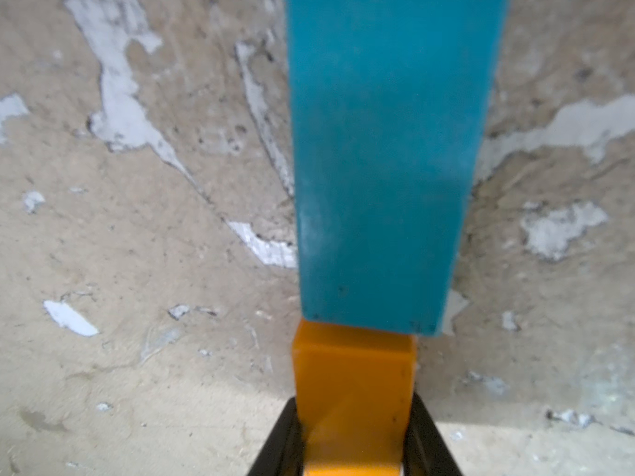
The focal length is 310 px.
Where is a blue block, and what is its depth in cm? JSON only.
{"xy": [384, 150], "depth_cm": 4.9}
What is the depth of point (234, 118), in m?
0.065
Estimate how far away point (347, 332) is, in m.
0.073
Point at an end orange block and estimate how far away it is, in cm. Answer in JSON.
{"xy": [354, 371], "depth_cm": 7.2}
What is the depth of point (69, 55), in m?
0.064
